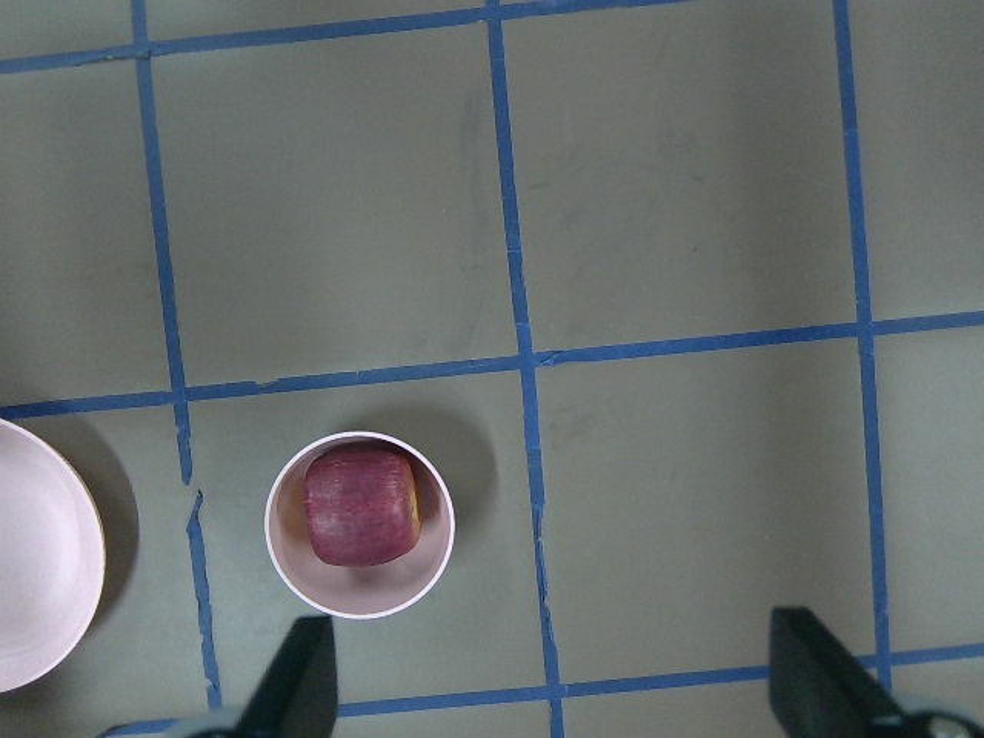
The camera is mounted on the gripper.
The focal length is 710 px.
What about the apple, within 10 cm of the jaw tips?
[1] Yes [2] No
[2]
